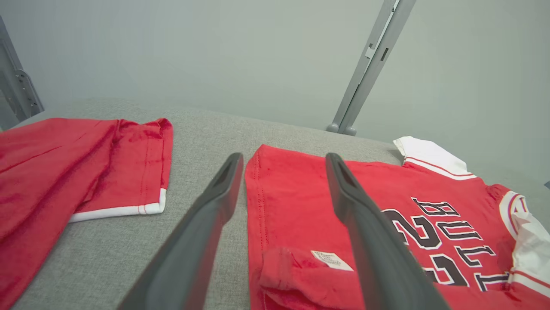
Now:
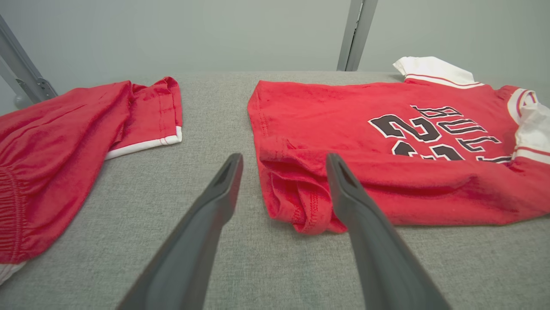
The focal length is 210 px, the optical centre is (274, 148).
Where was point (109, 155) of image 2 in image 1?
[73, 218]
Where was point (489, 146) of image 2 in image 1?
[485, 259]
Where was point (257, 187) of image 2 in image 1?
[245, 293]
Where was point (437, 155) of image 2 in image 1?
[437, 267]
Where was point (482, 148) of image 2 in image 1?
[479, 262]
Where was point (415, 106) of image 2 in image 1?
[415, 199]
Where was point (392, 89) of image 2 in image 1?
[393, 173]
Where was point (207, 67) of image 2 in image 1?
[205, 96]
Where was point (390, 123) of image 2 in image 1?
[393, 222]
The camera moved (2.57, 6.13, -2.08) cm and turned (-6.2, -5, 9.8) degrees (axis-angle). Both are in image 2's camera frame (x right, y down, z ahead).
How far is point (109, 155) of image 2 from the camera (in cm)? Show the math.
In image 1: (73, 218)
Lens distortion: too large to triangulate
Depth: about 21.5 cm
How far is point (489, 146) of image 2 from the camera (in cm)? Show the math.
In image 1: (485, 259)
Lens distortion: too large to triangulate
Depth: about 23.4 cm
